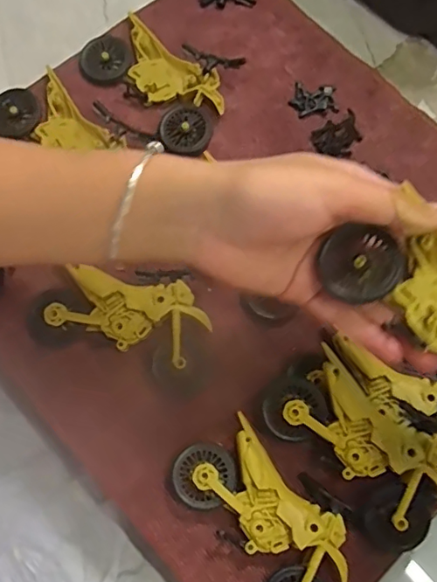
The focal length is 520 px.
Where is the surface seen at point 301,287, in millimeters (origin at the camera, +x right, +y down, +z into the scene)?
(41, -1, 255)

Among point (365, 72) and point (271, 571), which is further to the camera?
point (365, 72)

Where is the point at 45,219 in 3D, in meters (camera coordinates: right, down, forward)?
(-0.078, -0.032, 0.232)

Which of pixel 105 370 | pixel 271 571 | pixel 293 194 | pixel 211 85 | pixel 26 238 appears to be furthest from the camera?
pixel 211 85

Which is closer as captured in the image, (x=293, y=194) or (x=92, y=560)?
(x=293, y=194)

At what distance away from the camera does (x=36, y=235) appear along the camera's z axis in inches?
9.51

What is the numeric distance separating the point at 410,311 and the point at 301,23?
0.897 ft

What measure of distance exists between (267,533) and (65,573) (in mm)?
145

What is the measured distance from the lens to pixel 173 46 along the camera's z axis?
0.397m

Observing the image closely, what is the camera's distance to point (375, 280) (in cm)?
24.0

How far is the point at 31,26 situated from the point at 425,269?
0.347m

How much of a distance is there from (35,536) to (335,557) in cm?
19.6

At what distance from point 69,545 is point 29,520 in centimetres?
3.3

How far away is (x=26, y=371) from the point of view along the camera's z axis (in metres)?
0.317

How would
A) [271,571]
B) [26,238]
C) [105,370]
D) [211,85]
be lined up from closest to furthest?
[26,238], [271,571], [105,370], [211,85]

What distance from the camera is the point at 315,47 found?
0.397 m

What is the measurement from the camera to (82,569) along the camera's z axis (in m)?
0.342

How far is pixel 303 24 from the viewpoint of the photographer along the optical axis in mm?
403

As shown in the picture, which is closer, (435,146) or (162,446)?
(162,446)

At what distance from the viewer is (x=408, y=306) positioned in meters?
0.236

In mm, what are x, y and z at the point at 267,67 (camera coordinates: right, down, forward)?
(37, -168, 394)

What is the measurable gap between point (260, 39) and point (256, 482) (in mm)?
320

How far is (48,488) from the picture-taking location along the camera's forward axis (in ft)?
1.227
